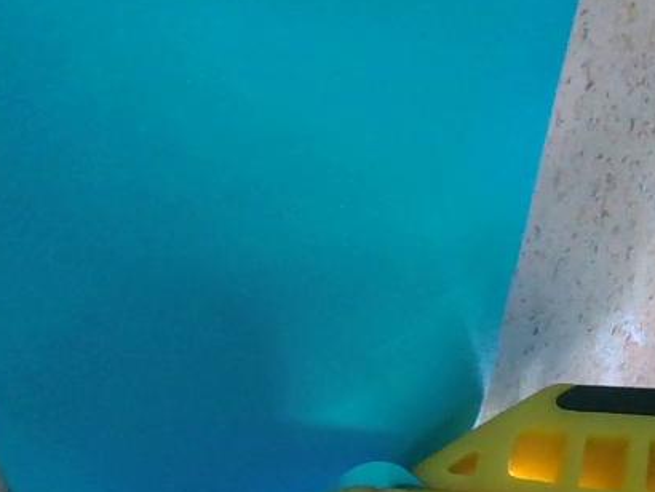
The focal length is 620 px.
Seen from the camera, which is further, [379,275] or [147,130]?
[379,275]

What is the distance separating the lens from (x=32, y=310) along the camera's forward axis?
2.90 inches

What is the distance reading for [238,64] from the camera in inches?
3.33

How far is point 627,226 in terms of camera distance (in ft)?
0.562

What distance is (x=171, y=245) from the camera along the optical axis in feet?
0.273

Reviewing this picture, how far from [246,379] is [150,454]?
1.7 centimetres

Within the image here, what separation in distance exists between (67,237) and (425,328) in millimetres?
70

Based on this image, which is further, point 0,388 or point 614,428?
point 614,428

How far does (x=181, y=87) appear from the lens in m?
0.080

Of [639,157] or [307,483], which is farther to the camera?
[639,157]

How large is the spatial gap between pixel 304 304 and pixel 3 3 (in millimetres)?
55

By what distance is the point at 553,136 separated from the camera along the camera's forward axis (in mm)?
137

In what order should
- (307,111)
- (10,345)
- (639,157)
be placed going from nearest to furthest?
(10,345)
(307,111)
(639,157)

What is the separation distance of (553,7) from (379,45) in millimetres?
49

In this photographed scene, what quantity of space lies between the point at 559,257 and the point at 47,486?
0.121 metres

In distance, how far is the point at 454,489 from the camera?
11.4cm

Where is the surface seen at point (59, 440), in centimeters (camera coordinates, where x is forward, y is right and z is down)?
(7.8, -3.4, 2.4)

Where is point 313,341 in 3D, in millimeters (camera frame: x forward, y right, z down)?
(102, -2, 16)

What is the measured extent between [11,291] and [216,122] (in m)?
0.032

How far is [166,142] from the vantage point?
80 mm

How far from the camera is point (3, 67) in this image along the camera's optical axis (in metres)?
0.067

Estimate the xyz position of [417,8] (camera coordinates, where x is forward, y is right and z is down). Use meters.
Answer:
(0.103, 0.015, -0.038)

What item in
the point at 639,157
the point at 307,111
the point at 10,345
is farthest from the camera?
the point at 639,157
